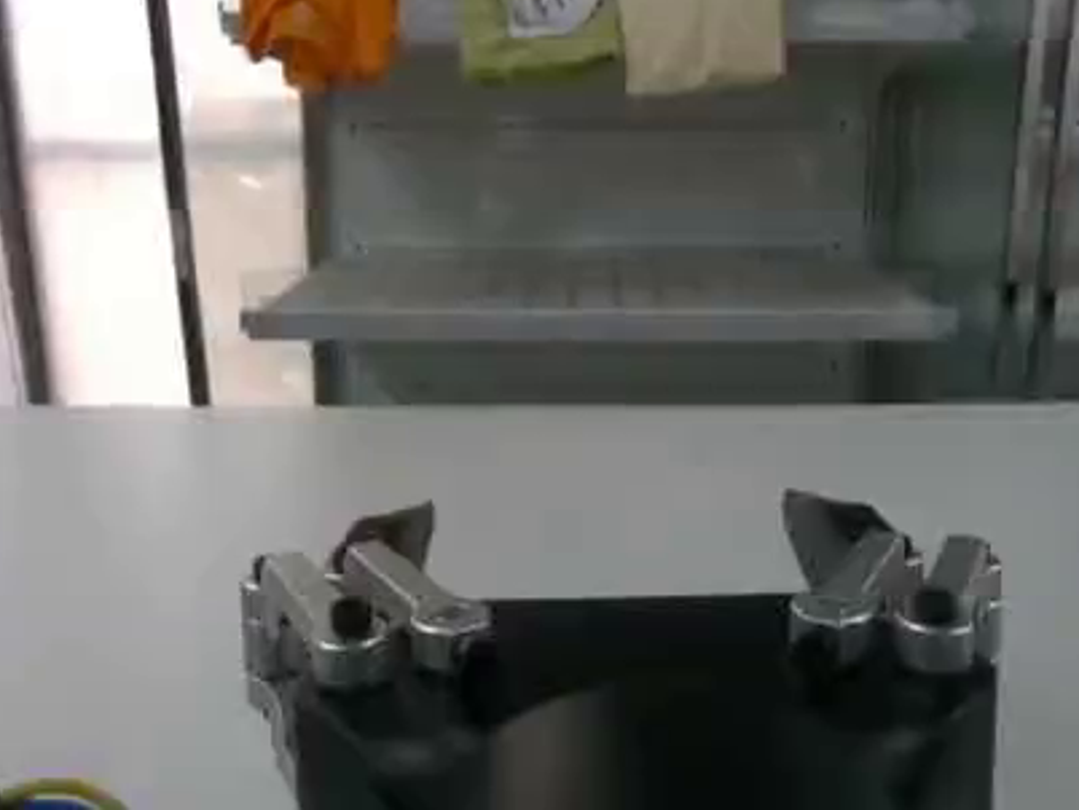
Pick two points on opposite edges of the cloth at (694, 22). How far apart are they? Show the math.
Physical span ≈ 18.3 cm
Edge pixels: (623, 27), (781, 16)
Span in the image = sqrt((781 - 623)^2 + (27 - 16)^2) = 158 px
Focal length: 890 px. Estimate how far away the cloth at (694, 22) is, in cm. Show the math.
Distance from the camera = focal length * physical span / span in the image = 890 * 18.3 / 158 = 103.1 cm
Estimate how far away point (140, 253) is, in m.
1.729
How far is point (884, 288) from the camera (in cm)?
121.5
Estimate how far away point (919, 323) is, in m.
1.105
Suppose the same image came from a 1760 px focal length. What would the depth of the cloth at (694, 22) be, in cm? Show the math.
Distance from the camera = focal length * physical span / span in the image = 1760 * 18.3 / 158 = 203.8 cm
